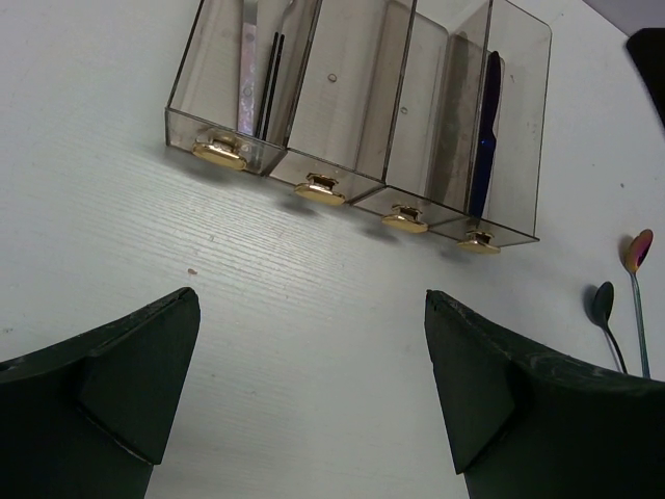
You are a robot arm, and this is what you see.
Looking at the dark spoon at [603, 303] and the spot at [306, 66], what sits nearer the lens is the spot at [306, 66].
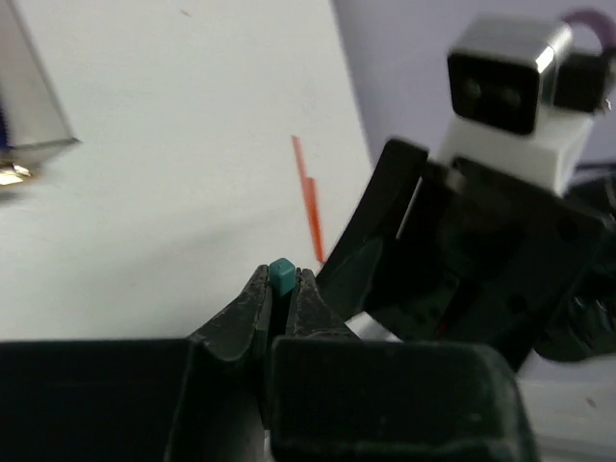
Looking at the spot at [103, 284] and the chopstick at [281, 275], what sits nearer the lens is the chopstick at [281, 275].
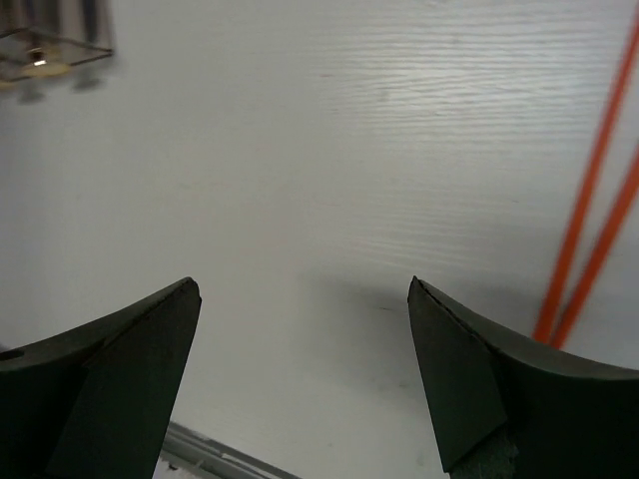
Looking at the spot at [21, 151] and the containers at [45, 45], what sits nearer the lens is the containers at [45, 45].
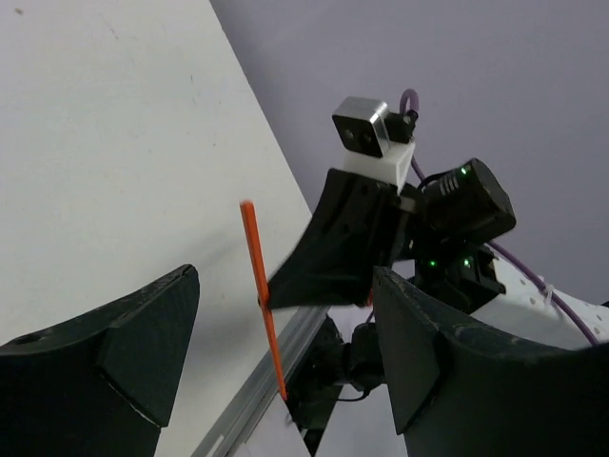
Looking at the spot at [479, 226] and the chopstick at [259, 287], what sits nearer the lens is the chopstick at [259, 287].
